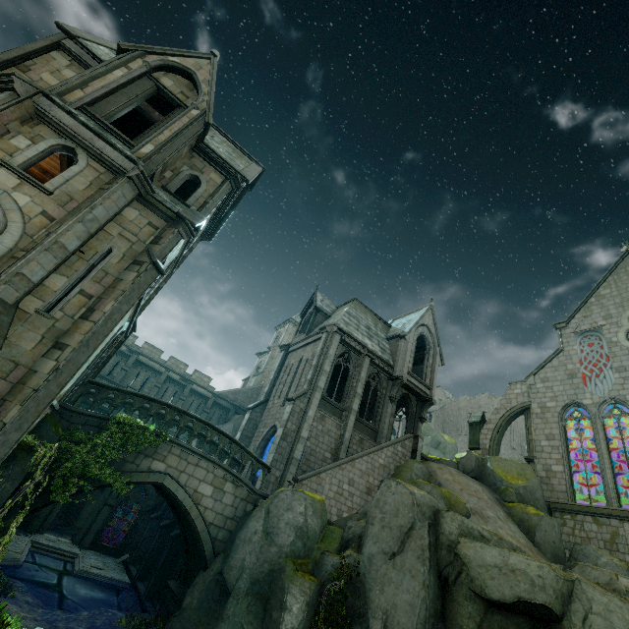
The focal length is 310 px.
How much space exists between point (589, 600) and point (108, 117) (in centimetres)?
2267

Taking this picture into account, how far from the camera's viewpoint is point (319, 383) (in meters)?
21.3

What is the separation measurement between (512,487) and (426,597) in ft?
45.3

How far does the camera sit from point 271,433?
76.5 ft

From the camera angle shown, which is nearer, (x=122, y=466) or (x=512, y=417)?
(x=122, y=466)

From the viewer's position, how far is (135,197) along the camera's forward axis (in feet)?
39.0

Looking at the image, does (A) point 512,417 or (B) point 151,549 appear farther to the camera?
(A) point 512,417

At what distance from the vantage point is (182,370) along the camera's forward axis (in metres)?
34.6

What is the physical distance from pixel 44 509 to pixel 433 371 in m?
31.3

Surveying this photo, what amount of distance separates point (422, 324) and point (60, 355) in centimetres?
2694

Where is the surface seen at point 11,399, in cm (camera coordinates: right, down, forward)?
(-798, 224, 828)

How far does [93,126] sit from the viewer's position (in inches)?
455

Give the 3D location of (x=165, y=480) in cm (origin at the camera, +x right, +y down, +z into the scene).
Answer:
(-594, 661, 1255)

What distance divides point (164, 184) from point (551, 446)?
29432 millimetres

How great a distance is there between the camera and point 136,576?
19.1m

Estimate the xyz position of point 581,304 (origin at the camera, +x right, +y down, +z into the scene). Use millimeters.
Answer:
(22325, -863, 26312)

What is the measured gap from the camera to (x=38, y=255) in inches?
361

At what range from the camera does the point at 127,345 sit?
3222 cm

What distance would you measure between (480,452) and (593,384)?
31.4ft

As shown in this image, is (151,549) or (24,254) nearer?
(24,254)

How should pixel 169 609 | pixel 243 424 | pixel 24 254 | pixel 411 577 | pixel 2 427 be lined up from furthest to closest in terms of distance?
pixel 243 424 > pixel 169 609 > pixel 411 577 > pixel 24 254 > pixel 2 427

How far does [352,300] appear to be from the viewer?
3077cm

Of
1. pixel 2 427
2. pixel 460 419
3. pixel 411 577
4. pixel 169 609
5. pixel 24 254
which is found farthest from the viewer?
pixel 460 419
